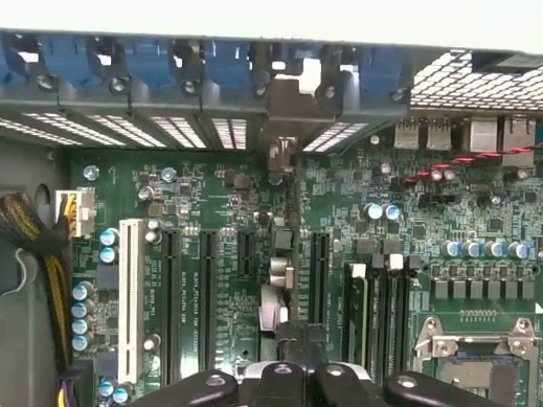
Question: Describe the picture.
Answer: A black gripper reaches over a circuit board with slots, capacitors and cables inside a metal computer case.

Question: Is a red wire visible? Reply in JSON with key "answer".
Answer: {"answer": "yes"}

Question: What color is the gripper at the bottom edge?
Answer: Mostly black

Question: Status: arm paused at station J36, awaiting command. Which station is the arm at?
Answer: The arm is at station J36.

Question: Estimate the distance between the camera and the green motherboard at column 212, row 207. Answer in a sentence.
Answer: The distance from the camera to the green motherboard at column 212, row 207 is 228 millimeters.

Question: Which one is more in the foreground, the surface at column 412, row 201 or the surface at column 238, row 67? Answer in a sentence.
Answer: Of the surface at column 412, row 201 and the surface at column 238, row 67, the lower depth value goes to the surface at column 238, row 67.

Question: Compared with the surface at column 37, row 154, is the surface at column 183, row 80 farther from the camera?
Answer: No.

Question: Please compare the surface at column 511, row 231 and the surface at column 443, row 13 and say which is nearer to the camera. Answer in a sentence.
Answer: Comparing how far the surface at column 511, row 231 and the surface at column 443, row 13 are from the camera, the nearer is the surface at column 443, row 13.

